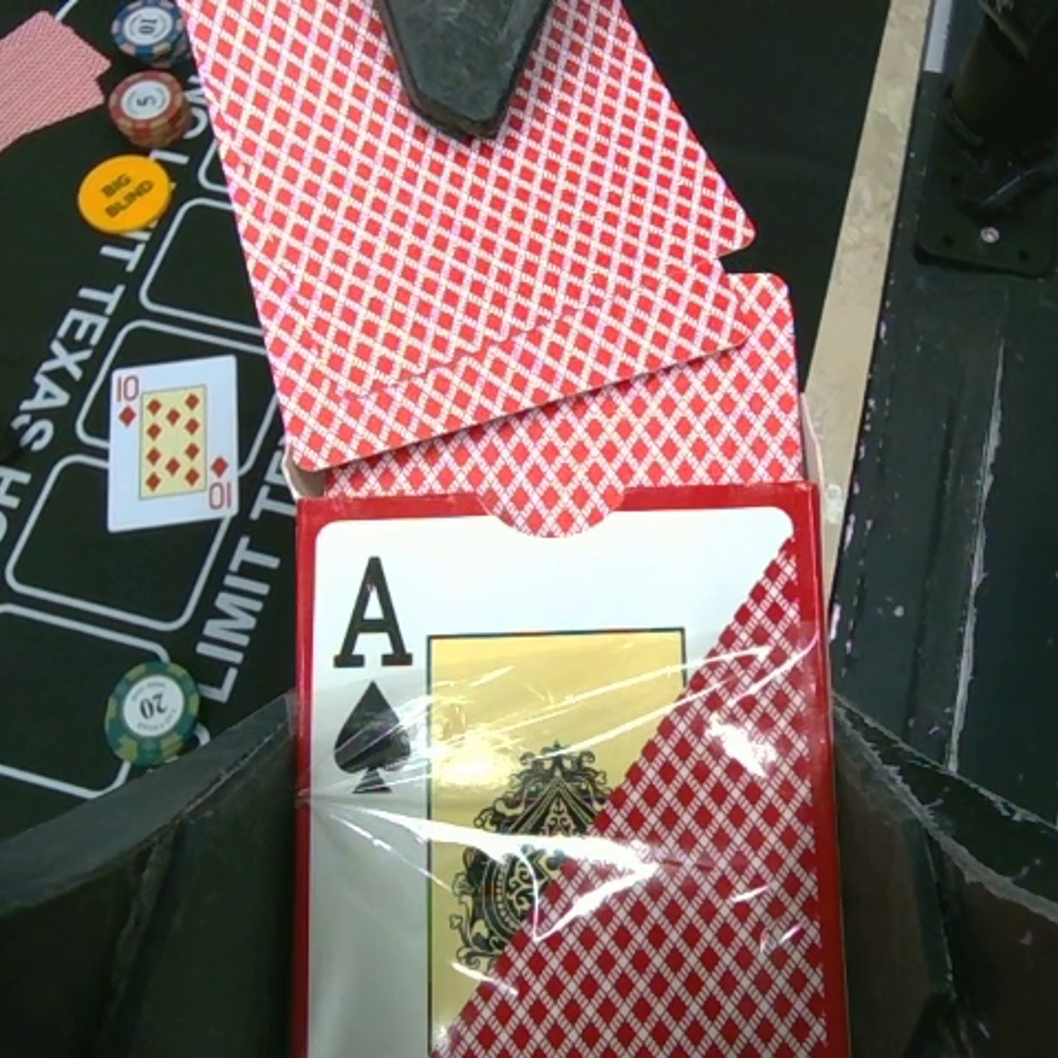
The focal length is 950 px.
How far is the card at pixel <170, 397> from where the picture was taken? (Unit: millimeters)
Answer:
474
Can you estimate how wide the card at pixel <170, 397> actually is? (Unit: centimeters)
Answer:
6.3
